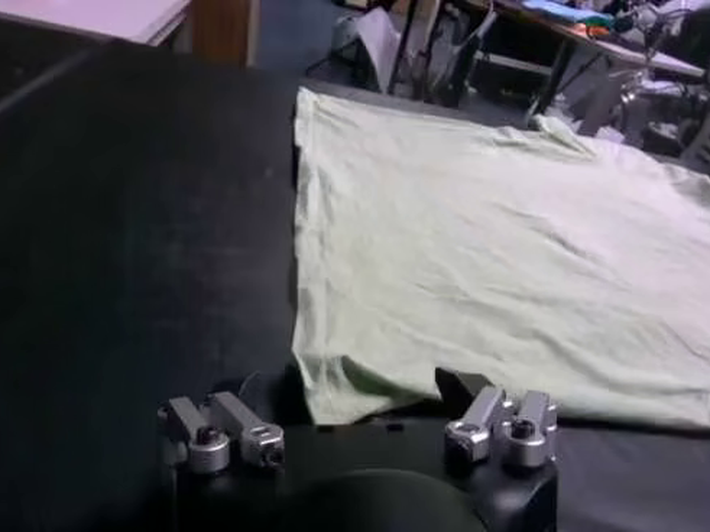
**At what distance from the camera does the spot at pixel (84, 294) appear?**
10.2 inches.

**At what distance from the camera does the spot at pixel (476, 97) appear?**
148.5 inches.

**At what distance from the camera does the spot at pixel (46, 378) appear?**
8.4 inches.

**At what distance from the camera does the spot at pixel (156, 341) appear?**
9.6 inches.

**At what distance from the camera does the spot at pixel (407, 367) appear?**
10.5 inches.

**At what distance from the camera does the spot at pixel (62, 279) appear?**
10.3 inches.

